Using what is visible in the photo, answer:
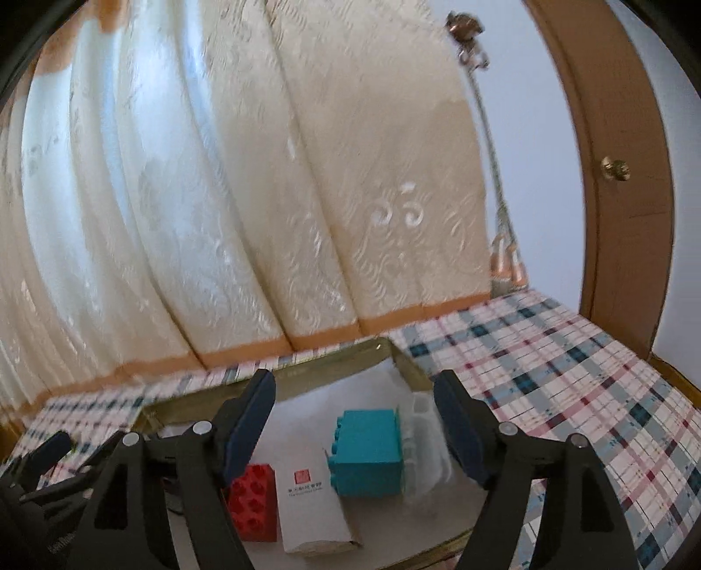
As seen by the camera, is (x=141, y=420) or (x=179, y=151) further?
(x=179, y=151)

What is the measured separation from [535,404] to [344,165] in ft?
0.99

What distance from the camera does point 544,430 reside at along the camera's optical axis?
16.1 cm

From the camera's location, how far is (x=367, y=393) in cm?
24.7

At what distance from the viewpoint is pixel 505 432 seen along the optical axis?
6.7 centimetres

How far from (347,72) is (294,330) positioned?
0.32 metres

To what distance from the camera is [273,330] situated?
13.42 inches

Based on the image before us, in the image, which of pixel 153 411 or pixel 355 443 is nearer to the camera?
pixel 355 443

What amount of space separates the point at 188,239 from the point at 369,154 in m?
0.23

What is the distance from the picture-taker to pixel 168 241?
0.27 metres

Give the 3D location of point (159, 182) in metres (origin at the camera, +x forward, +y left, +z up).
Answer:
(0.233, 0.228, 0.141)

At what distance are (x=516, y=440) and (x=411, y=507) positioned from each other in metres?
0.12

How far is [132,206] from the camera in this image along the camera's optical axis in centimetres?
24.5

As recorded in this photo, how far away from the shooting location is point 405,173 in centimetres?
27.0

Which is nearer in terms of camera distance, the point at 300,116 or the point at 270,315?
the point at 300,116

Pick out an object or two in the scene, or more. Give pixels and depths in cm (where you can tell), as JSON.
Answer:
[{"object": "teal brick", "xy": [367, 451], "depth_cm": 14.0}, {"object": "brown door", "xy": [614, 175]}, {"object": "white card", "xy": [311, 504], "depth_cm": 13.2}, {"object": "tray", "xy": [407, 364], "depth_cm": 22.8}]

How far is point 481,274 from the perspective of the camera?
348 millimetres

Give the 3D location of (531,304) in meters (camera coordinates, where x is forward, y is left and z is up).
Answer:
(0.332, -0.260, -0.004)
